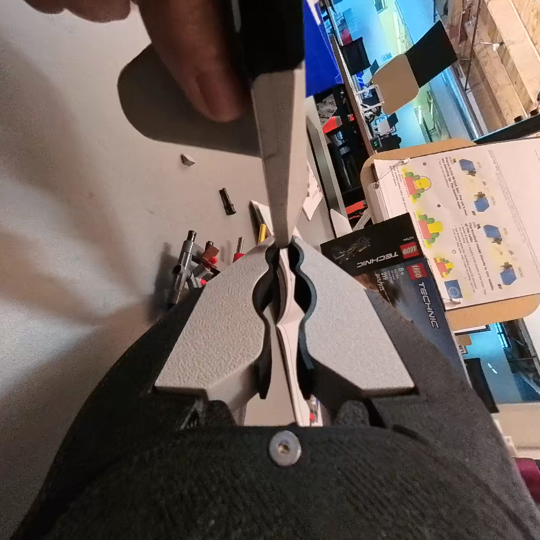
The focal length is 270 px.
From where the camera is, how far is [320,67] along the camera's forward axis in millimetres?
497

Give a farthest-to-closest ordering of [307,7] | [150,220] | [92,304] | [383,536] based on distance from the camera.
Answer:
[307,7]
[150,220]
[92,304]
[383,536]

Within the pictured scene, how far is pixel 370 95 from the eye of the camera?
6.855ft

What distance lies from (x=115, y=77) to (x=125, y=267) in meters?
0.131

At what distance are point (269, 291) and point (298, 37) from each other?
80mm

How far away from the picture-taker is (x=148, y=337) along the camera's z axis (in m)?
0.079

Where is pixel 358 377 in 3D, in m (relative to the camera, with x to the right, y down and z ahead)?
(0.022, 0.026, 0.066)

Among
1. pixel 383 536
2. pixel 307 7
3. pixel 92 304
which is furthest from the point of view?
pixel 307 7

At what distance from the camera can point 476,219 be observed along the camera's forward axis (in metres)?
0.451

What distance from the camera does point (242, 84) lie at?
79 mm

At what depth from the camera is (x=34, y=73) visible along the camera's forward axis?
0.447 feet

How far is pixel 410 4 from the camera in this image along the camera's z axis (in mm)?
4571

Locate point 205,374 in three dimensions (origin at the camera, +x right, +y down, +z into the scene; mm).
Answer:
(-16, 26, 68)

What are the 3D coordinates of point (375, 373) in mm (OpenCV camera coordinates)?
(27, 26, 67)

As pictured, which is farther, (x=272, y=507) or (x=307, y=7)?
(x=307, y=7)

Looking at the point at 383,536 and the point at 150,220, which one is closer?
the point at 383,536

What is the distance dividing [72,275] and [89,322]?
0.023m

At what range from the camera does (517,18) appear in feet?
13.744

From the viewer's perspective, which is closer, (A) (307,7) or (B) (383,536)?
(B) (383,536)

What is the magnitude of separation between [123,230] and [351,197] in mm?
890

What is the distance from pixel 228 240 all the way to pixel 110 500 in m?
0.198

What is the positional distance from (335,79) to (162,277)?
1.876 ft

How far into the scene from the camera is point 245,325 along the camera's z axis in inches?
3.20
